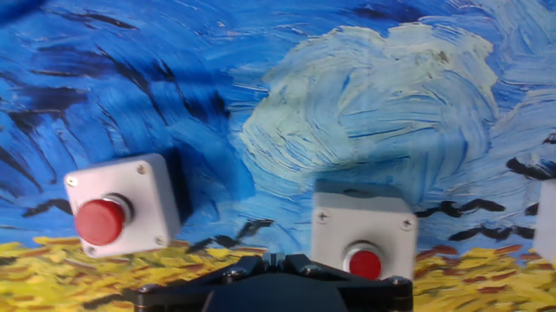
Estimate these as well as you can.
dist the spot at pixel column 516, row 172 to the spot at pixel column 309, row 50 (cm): 21.3
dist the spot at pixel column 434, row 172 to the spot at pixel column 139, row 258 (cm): 29.3
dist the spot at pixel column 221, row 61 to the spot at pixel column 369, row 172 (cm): 16.7
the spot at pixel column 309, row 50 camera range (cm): 34.3
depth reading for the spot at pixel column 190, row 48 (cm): 34.9
